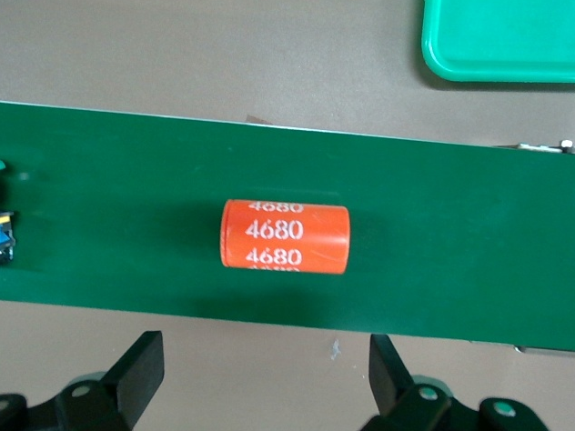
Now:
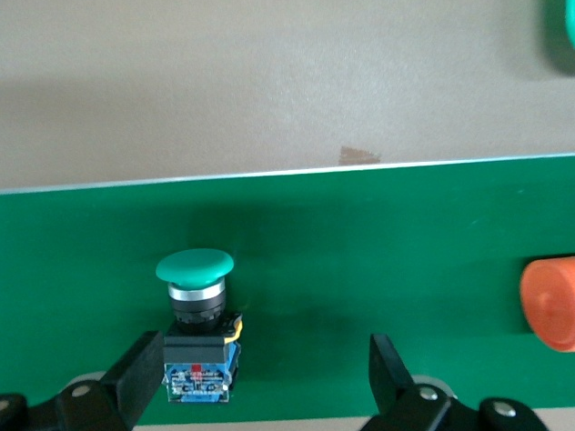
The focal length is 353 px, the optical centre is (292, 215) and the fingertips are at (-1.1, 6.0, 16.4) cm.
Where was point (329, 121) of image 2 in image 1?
[239, 92]
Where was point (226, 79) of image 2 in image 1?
[160, 44]
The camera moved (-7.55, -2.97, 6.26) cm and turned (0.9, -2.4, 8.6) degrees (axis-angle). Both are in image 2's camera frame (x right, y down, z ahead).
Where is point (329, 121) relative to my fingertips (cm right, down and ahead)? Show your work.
Same point in image 1: (239, 92)
Lens distortion: small
Corrected for the turn = (239, 92) rotated by (-0.9, 2.4, -8.6) degrees = (237, 107)
Disparity in x = 237 - 329 = -92 px
Pixels from centre = 237 - 292 = -55 px
Depth = (focal length * move right - pixels from centre * move ahead) / disparity = (353 * (-7.55) - (-55) * 6.26) / (-92) = (-2665.15 - (-344.3)) / (-92) = -2320.85 / (-92) = 25.2 cm
Right of the camera = (x - centre x) * depth / focal length = (329 - 292) * 25.2 / 353 = 2.6 cm
Down from the camera = (y - centre y) * depth / focal length = (121 - 215) * 25.2 / 353 = -6.7 cm
Offset = (right, down, depth) - fingertips = (2.6, -6.7, 25.2) - (-1.1, 6.0, 16.4) = (3.7, -12.7, 8.8) cm
Between the fingers? no
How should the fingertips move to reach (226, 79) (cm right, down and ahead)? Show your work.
Same point in image 1: (160, 44)
Lens distortion: small
Corrected for the turn = (160, 44) rotated by (-0.9, 2.4, -8.6) degrees = (154, 73)
Disparity in x = 154 - 226 = -72 px
Pixels from centre = 154 - 292 = -138 px
Depth = (focal length * move right - pixels from centre * move ahead) / disparity = (353 * (-7.55) - (-138) * 6.26) / (-72) = (-2665.15 - (-863.88)) / (-72) = -1801.27 / (-72) = 25.0 cm
Right of the camera = (x - centre x) * depth / focal length = (226 - 292) * 25.0 / 353 = -4.7 cm
Down from the camera = (y - centre y) * depth / focal length = (79 - 215) * 25.0 / 353 = -9.6 cm
Offset = (right, down, depth) - fingertips = (-4.7, -9.6, 25.0) - (-1.1, 6.0, 16.4) = (-3.6, -15.6, 8.6) cm
Between the fingers? no
